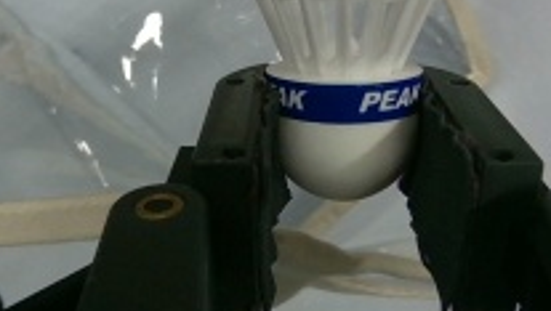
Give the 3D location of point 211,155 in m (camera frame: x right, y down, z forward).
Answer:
(-0.009, 0.000, 0.079)

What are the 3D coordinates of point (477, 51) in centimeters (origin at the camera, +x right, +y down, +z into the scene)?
(10.6, -5.4, 29.6)

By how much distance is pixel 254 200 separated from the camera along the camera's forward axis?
79 millimetres

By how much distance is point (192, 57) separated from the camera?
308 mm

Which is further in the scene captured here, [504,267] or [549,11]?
[549,11]

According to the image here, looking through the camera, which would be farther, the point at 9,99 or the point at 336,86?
the point at 9,99

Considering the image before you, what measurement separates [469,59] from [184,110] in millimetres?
152

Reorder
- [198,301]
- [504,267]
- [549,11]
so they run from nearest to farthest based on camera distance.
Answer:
[198,301] → [504,267] → [549,11]

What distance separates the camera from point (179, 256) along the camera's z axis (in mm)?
64

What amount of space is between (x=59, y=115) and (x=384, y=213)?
0.180m

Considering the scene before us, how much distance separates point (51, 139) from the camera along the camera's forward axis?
313 mm

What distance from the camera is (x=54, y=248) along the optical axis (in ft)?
1.007

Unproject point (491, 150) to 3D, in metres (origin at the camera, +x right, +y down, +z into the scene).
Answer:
(0.029, -0.001, 0.077)

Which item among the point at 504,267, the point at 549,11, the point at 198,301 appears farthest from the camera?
the point at 549,11

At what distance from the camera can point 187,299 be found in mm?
59

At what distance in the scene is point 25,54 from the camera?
31.6 centimetres

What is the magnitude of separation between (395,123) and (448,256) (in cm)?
2.3

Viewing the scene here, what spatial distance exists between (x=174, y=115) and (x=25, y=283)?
0.375ft

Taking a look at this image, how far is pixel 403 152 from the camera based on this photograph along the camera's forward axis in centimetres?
9.8

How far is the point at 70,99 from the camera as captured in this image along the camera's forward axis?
12.29 inches

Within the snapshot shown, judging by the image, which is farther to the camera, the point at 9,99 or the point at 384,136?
the point at 9,99
